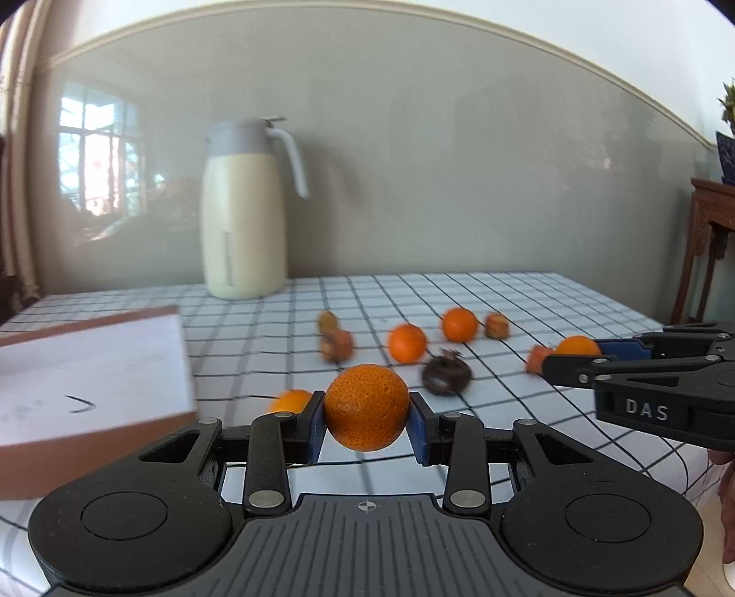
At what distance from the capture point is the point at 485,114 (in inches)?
23.63

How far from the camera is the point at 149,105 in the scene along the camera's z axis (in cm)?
47.5

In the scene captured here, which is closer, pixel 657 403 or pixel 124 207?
pixel 657 403

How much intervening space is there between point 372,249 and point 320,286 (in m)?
0.147

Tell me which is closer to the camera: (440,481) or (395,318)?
(440,481)

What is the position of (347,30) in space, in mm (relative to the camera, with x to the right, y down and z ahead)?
(-40, -558, 493)

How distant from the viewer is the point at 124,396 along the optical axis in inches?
9.88

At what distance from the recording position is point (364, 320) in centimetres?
44.4

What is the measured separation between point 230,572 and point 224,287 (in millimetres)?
497

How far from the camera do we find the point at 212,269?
0.487 m

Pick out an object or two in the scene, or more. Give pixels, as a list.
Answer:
- wooden side table [715, 248]

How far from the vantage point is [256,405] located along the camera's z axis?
0.876 ft

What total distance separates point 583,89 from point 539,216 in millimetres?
392

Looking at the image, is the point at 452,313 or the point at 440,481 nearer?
the point at 440,481

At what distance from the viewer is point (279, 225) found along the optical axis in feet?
1.677

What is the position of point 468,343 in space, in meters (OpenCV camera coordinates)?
(0.115, 0.029, 0.382)

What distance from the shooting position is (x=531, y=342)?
0.384m

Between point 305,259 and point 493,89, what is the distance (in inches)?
21.34
